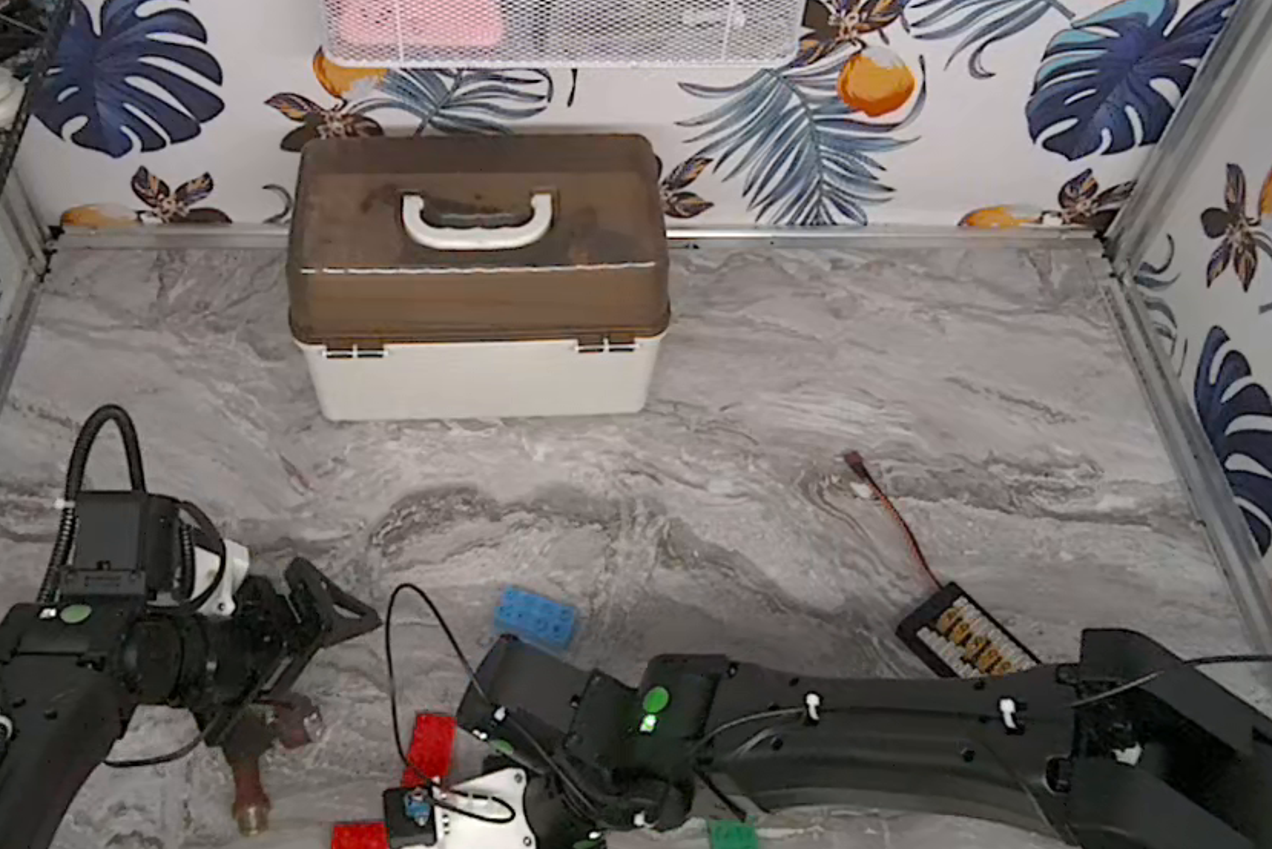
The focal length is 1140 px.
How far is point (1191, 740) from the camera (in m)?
0.502
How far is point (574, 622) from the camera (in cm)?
94.5
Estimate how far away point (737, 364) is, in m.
1.135
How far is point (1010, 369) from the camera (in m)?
1.130
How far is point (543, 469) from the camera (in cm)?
105.7
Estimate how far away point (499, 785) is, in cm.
73.0
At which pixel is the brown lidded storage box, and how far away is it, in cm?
(540, 289), 95.8 cm
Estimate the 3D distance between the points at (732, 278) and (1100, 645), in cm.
75.6
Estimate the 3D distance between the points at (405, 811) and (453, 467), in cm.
41.5
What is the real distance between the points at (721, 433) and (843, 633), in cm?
21.8
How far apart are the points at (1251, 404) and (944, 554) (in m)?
0.338
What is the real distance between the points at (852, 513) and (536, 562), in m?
0.287
